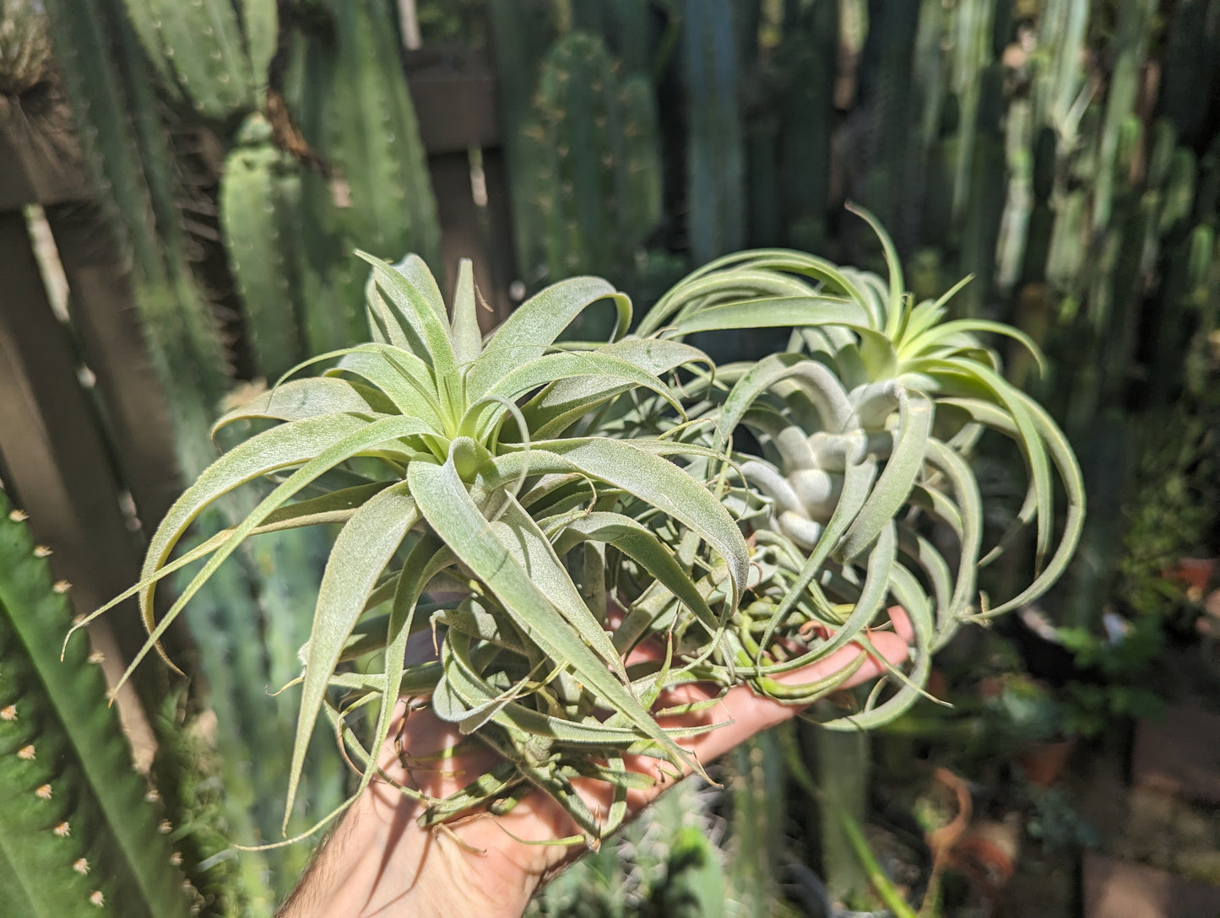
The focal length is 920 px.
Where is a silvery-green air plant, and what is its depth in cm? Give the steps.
Position in the image: (621, 514)
Edge pixels: (131, 594), (1060, 447)
Span in pixels = sqrt((1060 - 131)**2 + (594 - 447)**2) = 941 px
Real span ~ 24.0 cm
Depth = focal length * real span / span in pixels = 920 * 24.0 / 941 = 23.5 cm
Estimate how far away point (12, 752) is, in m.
0.25
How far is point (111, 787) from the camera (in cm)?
29.1
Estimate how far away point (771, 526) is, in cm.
27.8
